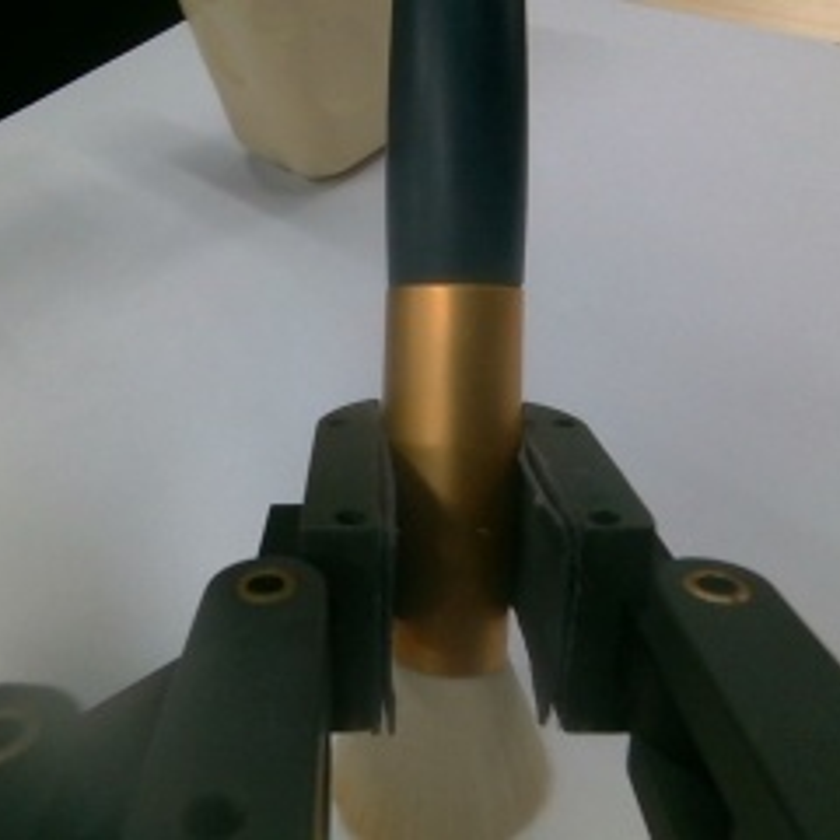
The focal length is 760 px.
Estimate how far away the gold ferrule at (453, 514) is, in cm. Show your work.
Physical size ≈ 4.2 cm
Opposite edges: (453, 285), (453, 673)
Apparent size = 673 - 285 = 388 px
Distance = focal length * physical size / apparent size = 760 * 4.2 / 388 = 8.2 cm
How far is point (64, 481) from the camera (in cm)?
26.4
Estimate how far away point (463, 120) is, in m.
0.073
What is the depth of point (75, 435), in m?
0.277
